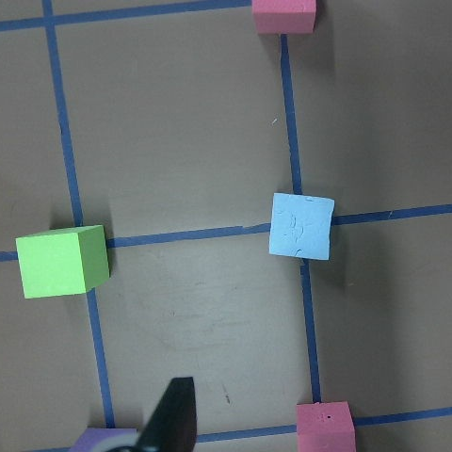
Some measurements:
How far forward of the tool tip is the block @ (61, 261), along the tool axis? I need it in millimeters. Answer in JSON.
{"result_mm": 258}

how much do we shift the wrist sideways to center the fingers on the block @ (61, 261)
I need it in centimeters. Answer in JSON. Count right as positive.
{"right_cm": -23.5}

